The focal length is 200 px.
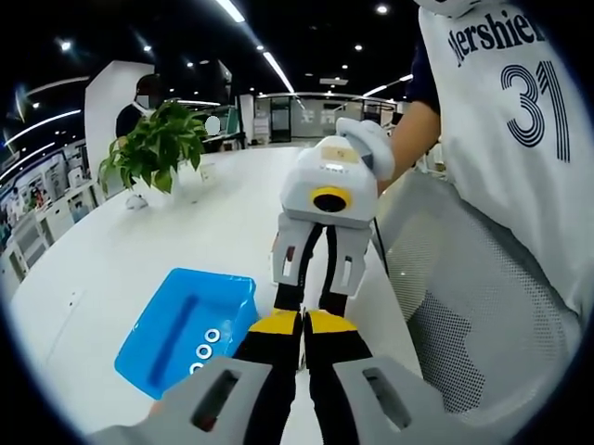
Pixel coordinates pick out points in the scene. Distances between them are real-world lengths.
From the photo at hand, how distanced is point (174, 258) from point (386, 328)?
14.84 inches

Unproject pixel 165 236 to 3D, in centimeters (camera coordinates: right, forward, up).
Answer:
(-31.8, 38.4, -3.1)

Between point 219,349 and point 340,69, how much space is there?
551.9 cm

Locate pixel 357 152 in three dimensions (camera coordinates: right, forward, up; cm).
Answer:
(4.2, 13.1, 5.2)

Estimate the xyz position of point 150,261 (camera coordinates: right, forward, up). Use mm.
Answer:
(-297, 302, -76)

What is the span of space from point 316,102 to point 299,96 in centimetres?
57.0

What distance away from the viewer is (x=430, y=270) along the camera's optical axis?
0.248 metres

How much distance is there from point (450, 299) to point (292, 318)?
24.3 cm

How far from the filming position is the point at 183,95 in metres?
3.743

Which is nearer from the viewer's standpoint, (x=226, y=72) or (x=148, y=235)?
(x=148, y=235)

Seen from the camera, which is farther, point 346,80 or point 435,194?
point 346,80

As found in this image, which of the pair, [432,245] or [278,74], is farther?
[278,74]

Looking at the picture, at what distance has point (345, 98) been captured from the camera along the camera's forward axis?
5050 mm

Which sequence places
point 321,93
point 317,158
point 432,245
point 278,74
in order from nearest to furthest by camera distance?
point 317,158 < point 432,245 < point 278,74 < point 321,93

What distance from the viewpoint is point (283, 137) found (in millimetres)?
5650

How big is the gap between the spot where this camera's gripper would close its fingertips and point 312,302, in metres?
0.140

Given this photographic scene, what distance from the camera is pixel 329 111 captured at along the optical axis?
5.279m

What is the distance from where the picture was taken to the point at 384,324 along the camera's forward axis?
0.207 metres

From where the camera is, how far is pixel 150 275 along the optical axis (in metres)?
0.270

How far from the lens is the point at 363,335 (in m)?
0.197

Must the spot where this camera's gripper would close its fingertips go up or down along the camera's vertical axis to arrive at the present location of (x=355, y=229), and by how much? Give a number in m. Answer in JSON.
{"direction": "up", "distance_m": 0.054}

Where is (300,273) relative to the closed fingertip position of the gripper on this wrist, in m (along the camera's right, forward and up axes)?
(-0.003, 0.048, 0.016)

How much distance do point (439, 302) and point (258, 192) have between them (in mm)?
566

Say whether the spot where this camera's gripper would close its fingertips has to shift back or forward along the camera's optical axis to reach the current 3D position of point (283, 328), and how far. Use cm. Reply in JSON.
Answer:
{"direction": "back", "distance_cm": 2.5}

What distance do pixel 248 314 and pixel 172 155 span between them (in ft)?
1.657

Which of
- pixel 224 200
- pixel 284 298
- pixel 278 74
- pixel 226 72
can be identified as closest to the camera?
pixel 284 298

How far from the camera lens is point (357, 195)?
125mm
